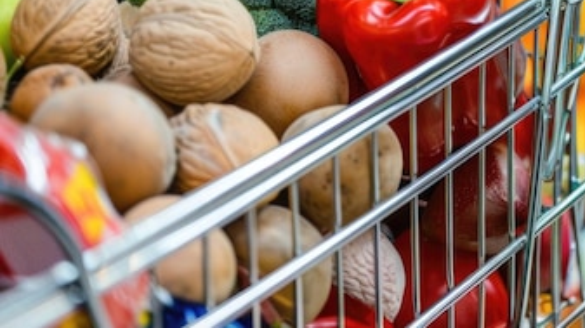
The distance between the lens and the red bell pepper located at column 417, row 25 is 36.4 in.
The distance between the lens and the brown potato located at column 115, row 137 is 31.8 in.
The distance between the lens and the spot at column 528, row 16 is 36.1 in.
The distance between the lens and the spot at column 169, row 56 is 34.3 in.
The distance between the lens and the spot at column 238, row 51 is 34.8 in.
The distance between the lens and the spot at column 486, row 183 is 37.6 in.
